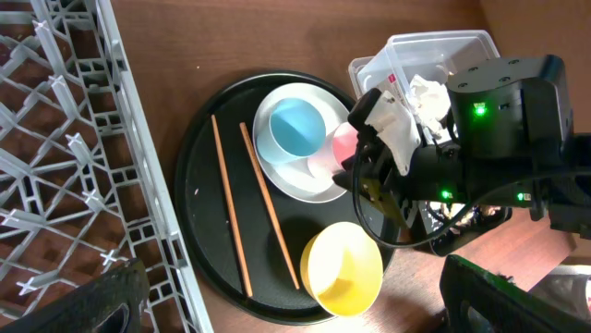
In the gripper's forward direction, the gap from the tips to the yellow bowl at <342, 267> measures 264 mm.
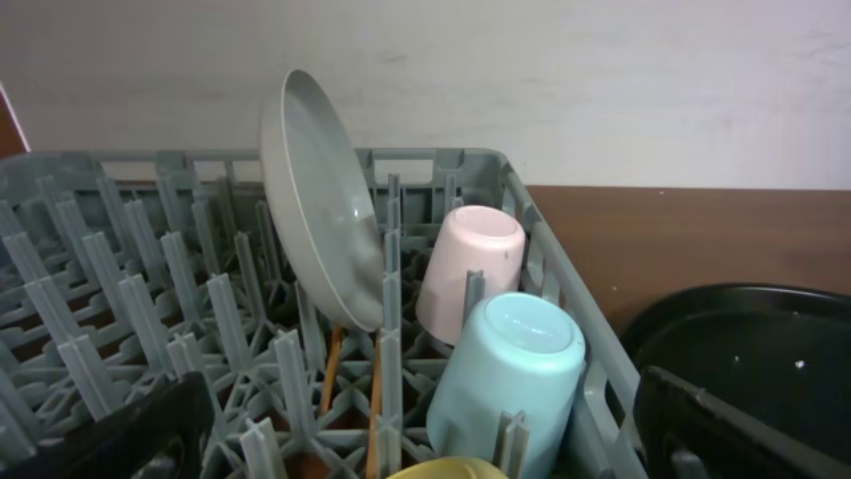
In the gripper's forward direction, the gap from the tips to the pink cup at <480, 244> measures 180 mm.
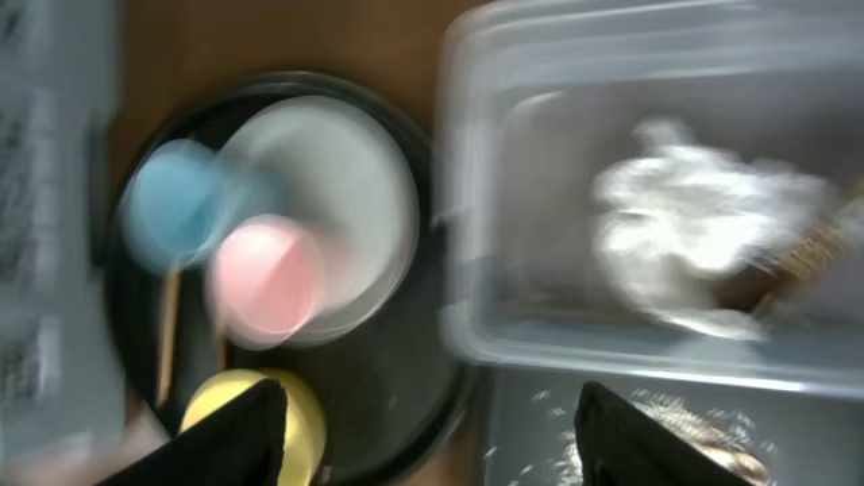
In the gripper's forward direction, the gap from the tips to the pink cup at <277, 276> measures 175 mm.
